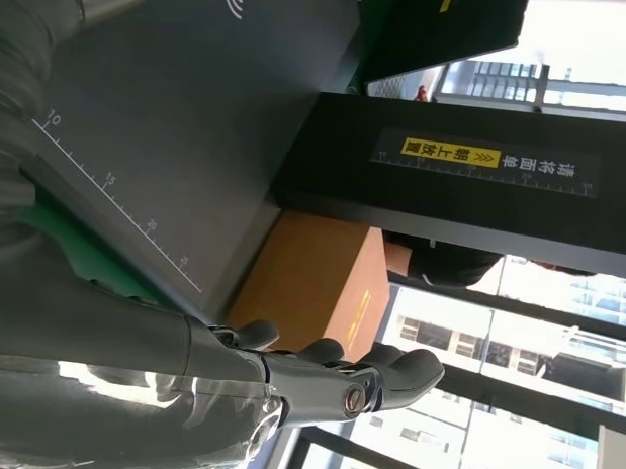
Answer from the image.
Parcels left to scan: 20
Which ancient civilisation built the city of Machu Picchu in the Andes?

Machu Picchu was built by the Inca civilisation in the fifteenth century.

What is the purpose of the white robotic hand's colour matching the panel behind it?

The robotic hand is dark grey or black, not white.

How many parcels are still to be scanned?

20 parcels

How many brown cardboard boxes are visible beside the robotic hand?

There is one brown cardboard box beside the robotic hand.

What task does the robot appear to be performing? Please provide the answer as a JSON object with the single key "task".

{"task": "handling a brown cardboard box at a black measuring station"}

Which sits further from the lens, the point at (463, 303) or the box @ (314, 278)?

The point at (463, 303)

